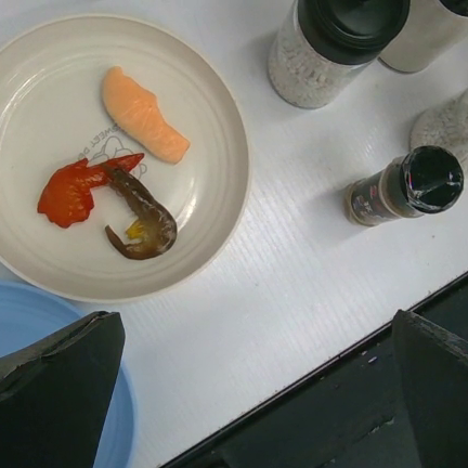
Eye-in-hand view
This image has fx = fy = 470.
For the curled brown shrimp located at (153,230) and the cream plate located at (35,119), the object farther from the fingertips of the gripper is the cream plate.
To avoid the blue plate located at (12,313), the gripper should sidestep right.
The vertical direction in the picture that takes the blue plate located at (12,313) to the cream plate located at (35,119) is up.
